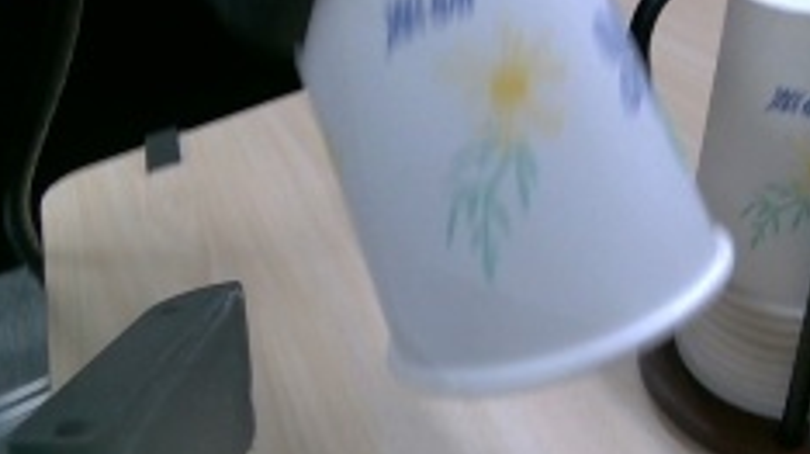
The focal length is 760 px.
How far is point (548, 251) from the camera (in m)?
0.12
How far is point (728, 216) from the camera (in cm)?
20.1
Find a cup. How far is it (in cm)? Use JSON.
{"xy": [545, 247], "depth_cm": 11.5}
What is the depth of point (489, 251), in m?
0.12
